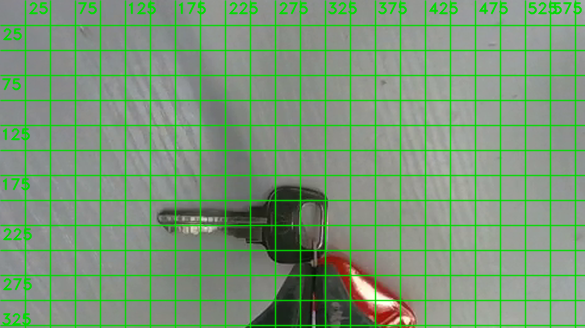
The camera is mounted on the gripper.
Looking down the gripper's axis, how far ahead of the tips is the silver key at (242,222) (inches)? 0.6 in or so.
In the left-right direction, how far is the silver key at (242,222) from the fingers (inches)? Should be 0.9 in left.
